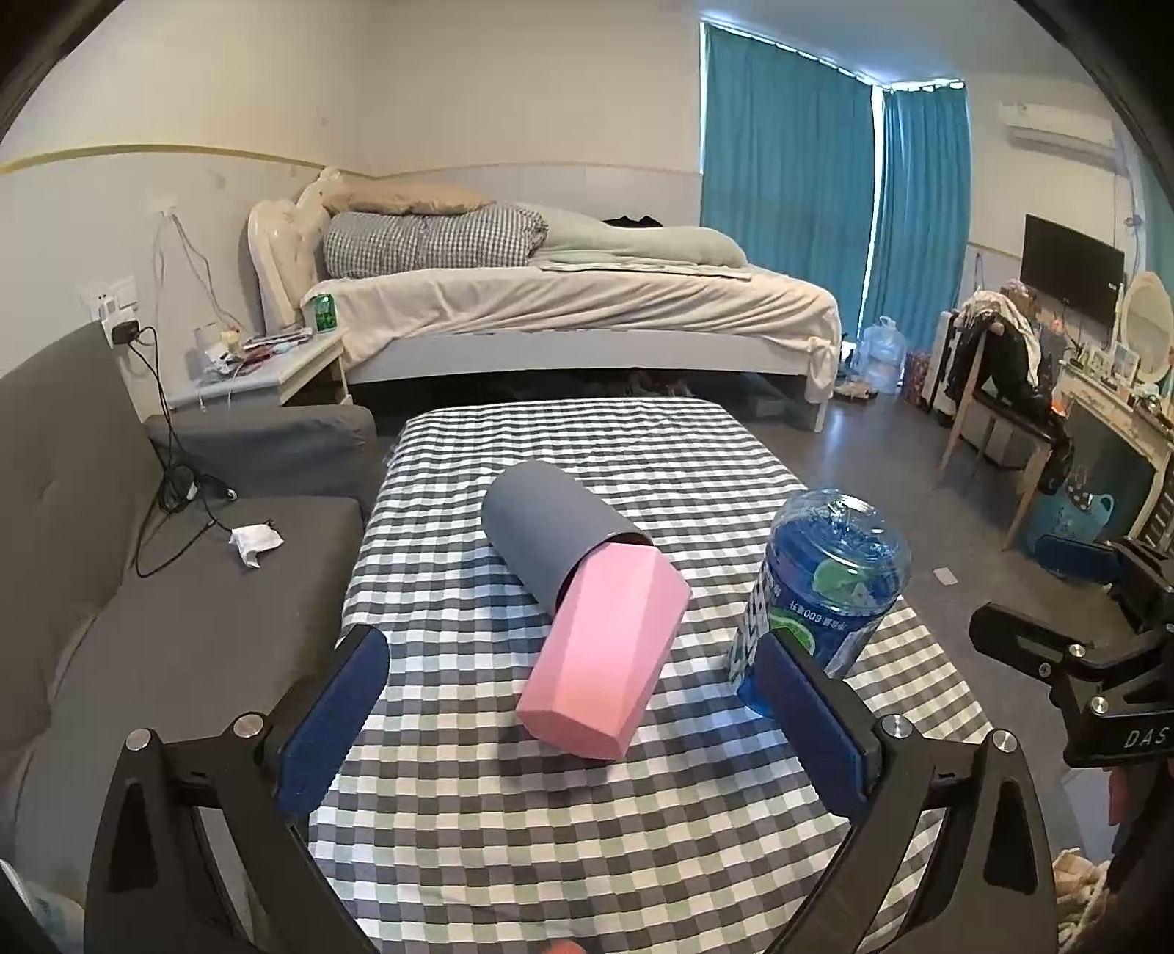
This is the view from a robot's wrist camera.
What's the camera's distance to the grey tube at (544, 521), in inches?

That's 9.9 inches.

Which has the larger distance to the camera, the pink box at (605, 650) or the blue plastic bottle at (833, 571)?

That would be the pink box.

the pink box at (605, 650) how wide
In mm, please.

It measures about 55 millimetres.

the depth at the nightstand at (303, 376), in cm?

99.3 centimetres, roughly.

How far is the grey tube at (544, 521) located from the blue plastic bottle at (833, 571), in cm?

Around 15.3 centimetres, point to point.

